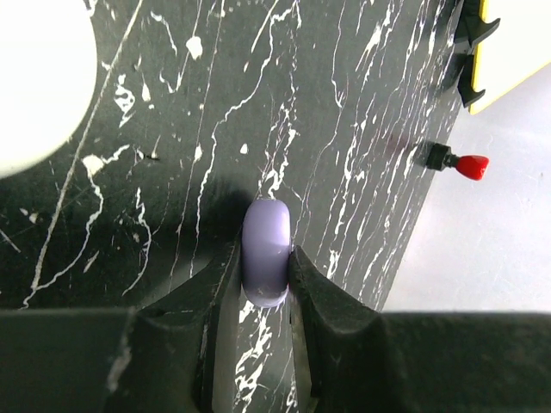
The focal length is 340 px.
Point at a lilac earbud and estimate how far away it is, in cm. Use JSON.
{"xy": [267, 224], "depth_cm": 13.5}
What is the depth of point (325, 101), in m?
0.189
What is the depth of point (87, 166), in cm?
9.4
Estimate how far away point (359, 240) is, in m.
0.355
